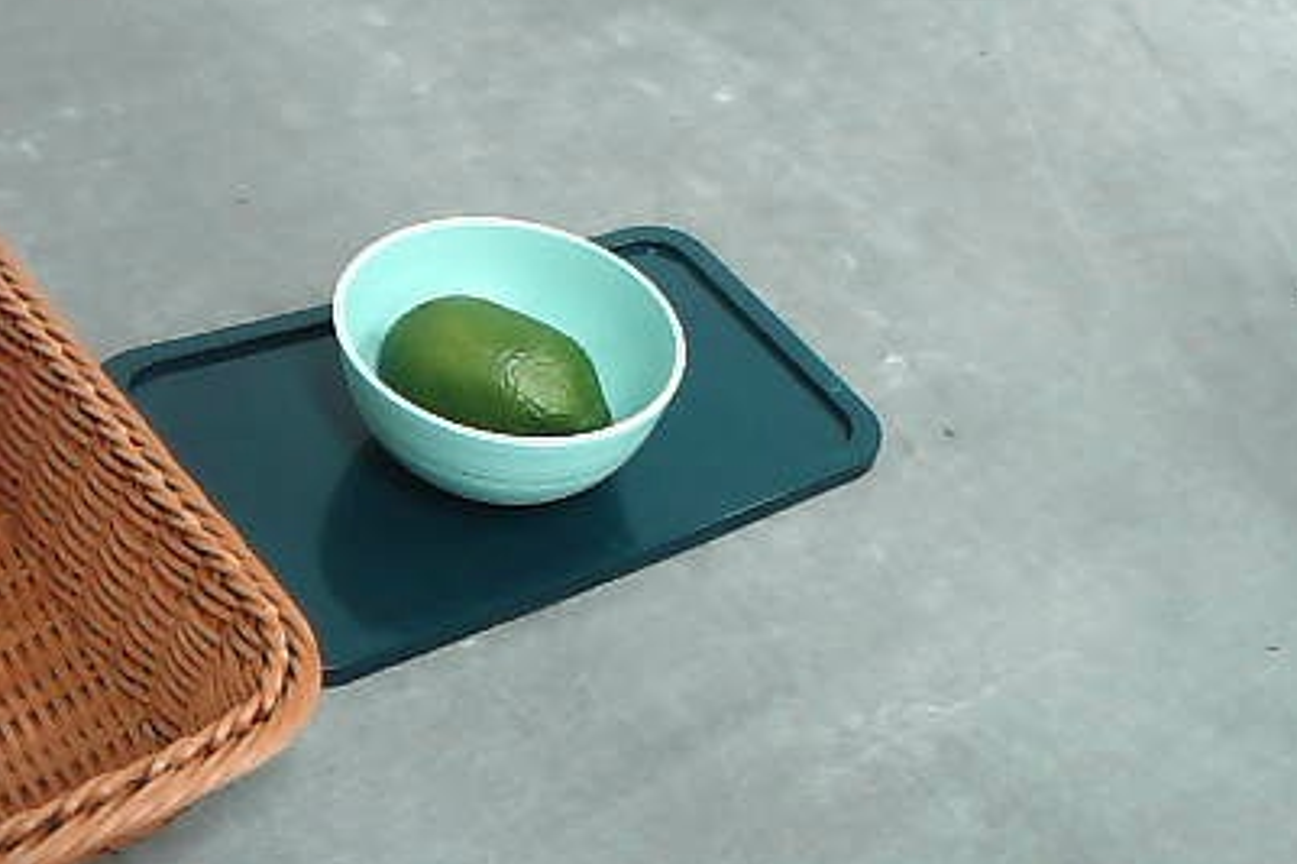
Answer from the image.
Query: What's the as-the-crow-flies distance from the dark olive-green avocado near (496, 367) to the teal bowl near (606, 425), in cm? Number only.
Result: 4.5
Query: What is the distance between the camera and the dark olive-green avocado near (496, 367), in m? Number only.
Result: 0.503
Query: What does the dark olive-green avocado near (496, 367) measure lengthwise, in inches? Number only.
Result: 3.2
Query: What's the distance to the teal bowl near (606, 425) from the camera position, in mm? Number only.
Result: 523
